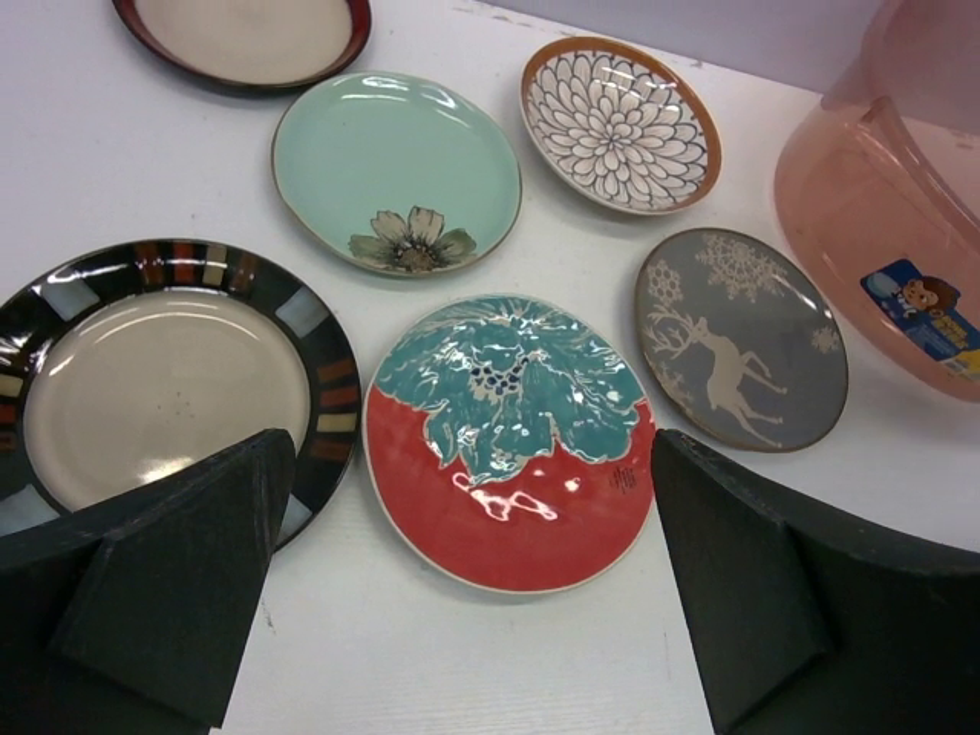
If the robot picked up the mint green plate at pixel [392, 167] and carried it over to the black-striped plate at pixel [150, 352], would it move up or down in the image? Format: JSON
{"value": "down"}
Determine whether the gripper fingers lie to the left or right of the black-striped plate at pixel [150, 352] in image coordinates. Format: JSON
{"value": "right"}
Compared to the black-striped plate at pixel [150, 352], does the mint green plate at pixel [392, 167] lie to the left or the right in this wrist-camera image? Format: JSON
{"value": "right"}
